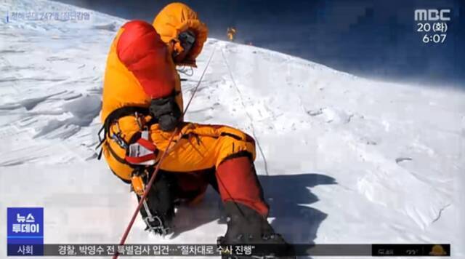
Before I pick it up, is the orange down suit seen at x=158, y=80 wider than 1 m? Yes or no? no
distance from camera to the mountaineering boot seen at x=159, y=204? Depth: 3.23 m.
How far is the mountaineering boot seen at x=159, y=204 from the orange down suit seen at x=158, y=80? I'd say 0.59 m.
